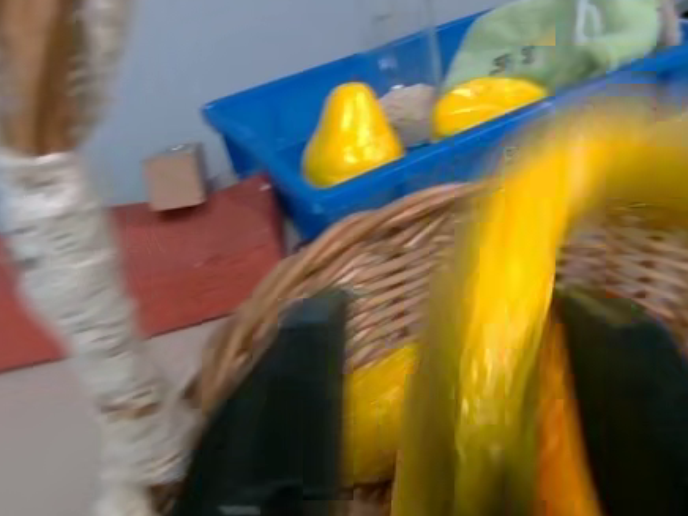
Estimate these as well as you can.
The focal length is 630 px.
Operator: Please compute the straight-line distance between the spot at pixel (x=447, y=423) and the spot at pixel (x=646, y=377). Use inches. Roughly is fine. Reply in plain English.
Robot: From the spot at pixel (x=447, y=423) to the spot at pixel (x=646, y=377) it is 1 in.
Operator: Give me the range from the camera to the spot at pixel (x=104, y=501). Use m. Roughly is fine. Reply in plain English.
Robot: From the viewpoint of this photo, the spot at pixel (x=104, y=501) is 0.15 m away.
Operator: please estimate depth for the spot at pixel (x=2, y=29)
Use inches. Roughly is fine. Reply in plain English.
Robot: From the viewpoint of this photo, the spot at pixel (x=2, y=29) is 4 in away.
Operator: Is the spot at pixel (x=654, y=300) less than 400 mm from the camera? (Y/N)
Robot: Y
